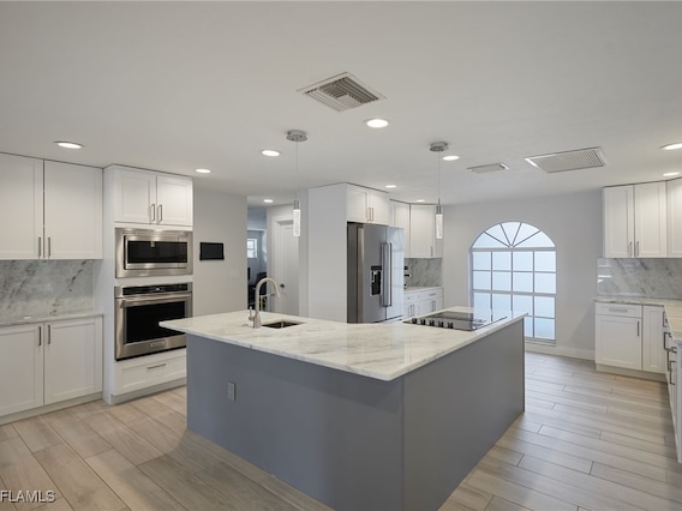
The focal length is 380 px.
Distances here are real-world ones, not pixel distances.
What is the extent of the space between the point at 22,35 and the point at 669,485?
409 centimetres

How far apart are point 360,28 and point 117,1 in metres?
0.85

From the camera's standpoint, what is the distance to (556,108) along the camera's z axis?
222cm

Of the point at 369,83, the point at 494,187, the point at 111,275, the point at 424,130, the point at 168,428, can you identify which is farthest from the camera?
the point at 494,187

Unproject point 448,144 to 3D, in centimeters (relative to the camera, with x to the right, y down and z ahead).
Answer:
(83, -86, 293)

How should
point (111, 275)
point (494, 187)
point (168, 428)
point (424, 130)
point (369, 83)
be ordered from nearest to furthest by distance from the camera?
1. point (369, 83)
2. point (424, 130)
3. point (168, 428)
4. point (111, 275)
5. point (494, 187)

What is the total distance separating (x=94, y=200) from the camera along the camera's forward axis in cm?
390

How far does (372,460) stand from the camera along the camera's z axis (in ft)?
6.51

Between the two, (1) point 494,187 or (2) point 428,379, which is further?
(1) point 494,187

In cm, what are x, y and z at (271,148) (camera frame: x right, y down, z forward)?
(-55, -86, 310)

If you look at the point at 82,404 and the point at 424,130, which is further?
the point at 82,404

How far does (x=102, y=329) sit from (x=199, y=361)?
1.54m

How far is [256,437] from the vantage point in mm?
2612

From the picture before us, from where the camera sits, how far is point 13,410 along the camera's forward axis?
3.43 metres

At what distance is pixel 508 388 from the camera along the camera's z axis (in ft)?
10.4

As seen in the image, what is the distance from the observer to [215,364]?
116 inches

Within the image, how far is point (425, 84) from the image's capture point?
76.2 inches

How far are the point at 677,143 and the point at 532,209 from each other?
2.85 metres

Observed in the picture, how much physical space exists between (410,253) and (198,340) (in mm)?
3878

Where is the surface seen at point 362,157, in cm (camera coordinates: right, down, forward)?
(19, -86, 336)

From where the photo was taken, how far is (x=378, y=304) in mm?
4765

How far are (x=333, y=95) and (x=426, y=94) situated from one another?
50cm
